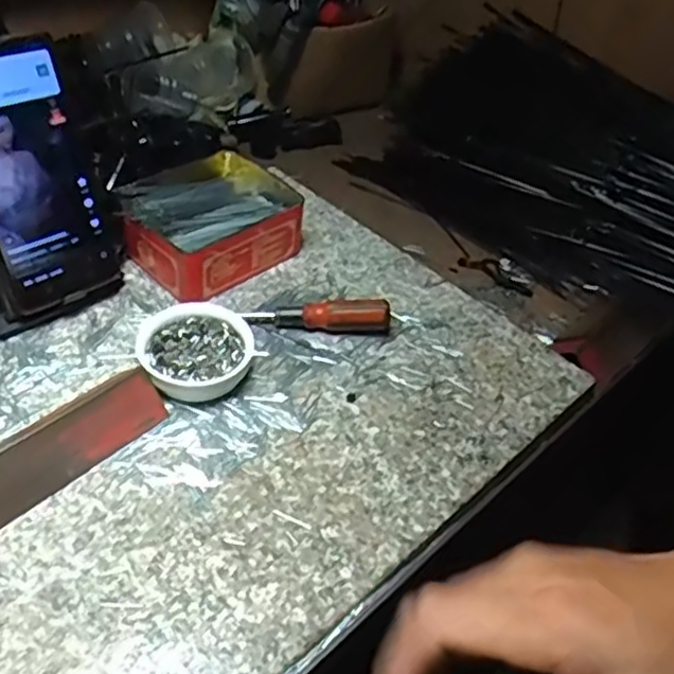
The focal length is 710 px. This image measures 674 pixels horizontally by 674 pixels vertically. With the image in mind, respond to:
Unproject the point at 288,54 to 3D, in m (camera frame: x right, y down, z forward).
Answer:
(-0.049, -0.290, 0.722)

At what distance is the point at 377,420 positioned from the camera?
1.521ft

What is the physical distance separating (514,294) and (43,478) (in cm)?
40.3

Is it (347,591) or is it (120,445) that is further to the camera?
(120,445)

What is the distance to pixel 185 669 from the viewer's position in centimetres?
33.7

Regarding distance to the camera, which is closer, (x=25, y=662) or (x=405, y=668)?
(x=405, y=668)

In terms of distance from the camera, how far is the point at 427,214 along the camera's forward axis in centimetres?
70.0

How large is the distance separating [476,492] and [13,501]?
26.3 cm

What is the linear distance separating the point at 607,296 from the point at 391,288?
0.185 meters

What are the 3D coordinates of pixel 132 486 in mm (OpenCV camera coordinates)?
(-116, 85, 404)

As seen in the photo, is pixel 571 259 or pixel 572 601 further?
pixel 571 259

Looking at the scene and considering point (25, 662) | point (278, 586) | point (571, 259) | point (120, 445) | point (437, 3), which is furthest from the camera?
point (437, 3)

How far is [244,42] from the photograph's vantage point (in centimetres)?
74.6

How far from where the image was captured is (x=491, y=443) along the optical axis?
462 mm

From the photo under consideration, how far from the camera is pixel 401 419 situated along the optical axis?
1.533 feet

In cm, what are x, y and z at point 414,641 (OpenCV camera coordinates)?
(2.6, 10.4, 24.7)

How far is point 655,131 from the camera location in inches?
25.67

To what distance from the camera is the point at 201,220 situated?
21.49 inches

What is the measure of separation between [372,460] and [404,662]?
7.69 inches

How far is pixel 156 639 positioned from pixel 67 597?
0.166ft

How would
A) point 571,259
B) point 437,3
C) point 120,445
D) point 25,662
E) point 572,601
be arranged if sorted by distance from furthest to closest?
point 437,3
point 571,259
point 120,445
point 25,662
point 572,601

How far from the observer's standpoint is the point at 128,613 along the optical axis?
35.3 cm

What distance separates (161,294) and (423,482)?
0.238m
